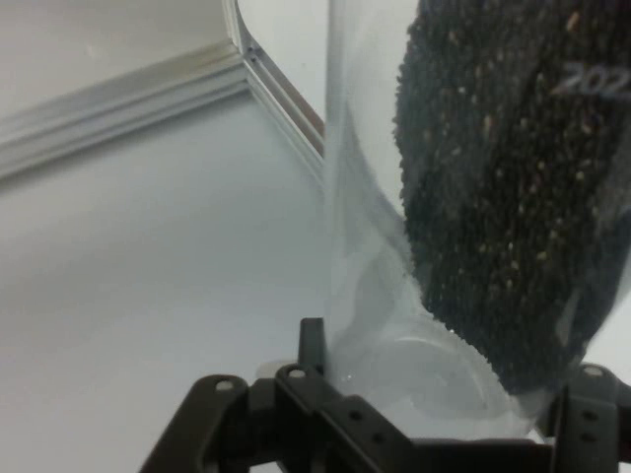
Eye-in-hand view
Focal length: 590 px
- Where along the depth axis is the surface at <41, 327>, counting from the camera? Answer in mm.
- Roughly 714 millimetres.
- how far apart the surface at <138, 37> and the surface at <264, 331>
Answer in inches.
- Somewhere around 27.0 inches.
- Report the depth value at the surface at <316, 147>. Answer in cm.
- Depth: 81.6 centimetres.
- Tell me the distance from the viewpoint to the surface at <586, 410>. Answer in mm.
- 117 millimetres or so.
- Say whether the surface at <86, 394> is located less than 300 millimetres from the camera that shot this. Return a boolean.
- False
